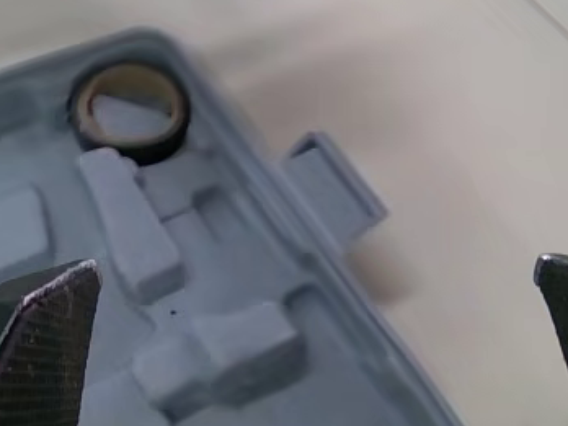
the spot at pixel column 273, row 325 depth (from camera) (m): 0.20
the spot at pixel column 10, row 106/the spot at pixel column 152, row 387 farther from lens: spot at pixel column 10, row 106
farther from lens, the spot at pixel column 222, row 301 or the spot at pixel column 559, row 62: spot at pixel column 559, row 62
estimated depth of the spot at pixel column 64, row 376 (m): 0.08
